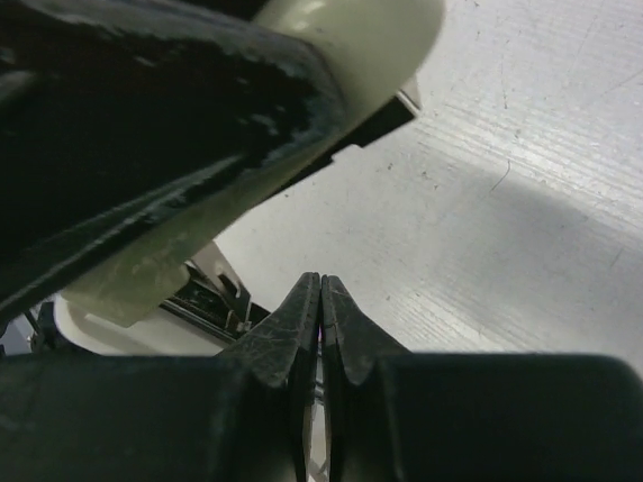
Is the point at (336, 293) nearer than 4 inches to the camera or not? No
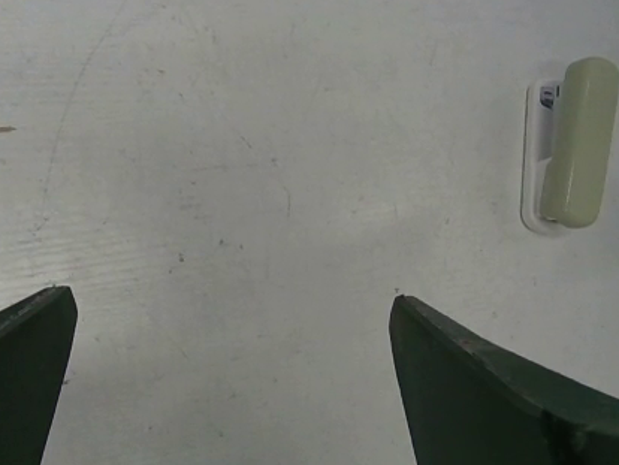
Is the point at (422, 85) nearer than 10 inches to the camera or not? No
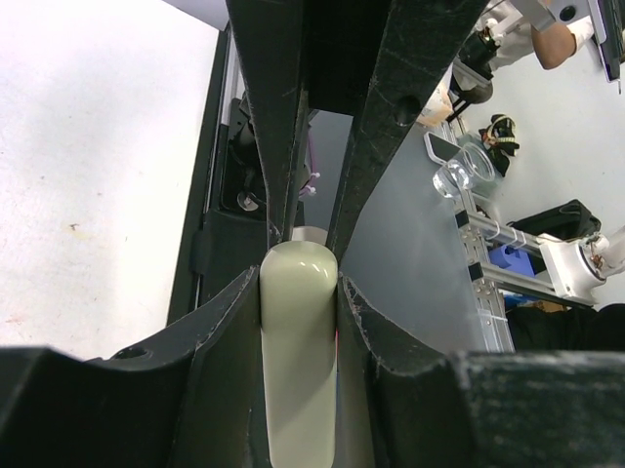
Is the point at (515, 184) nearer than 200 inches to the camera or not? Yes
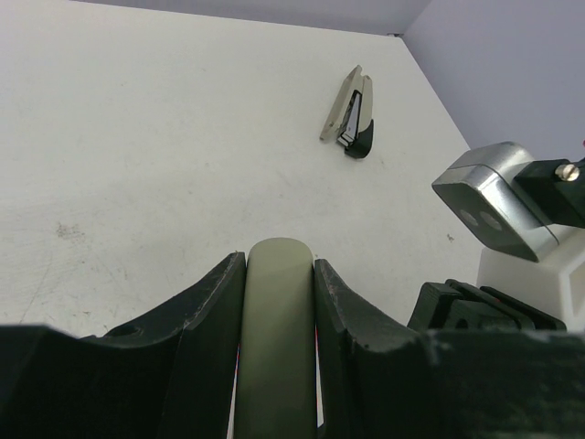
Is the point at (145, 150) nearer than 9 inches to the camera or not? No
